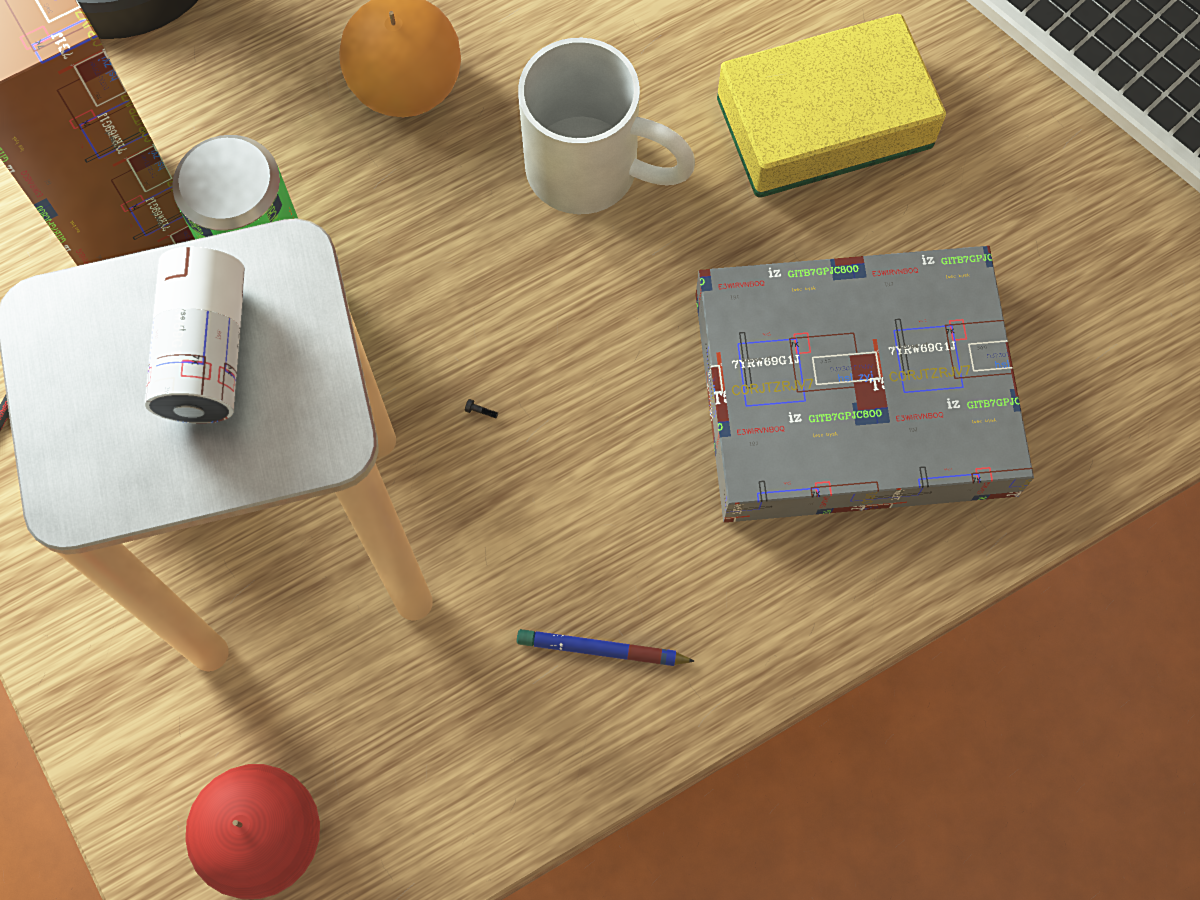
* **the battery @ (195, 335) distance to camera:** 23.5 inches.
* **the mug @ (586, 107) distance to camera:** 36.5 inches.
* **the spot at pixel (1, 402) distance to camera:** 34.5 inches.
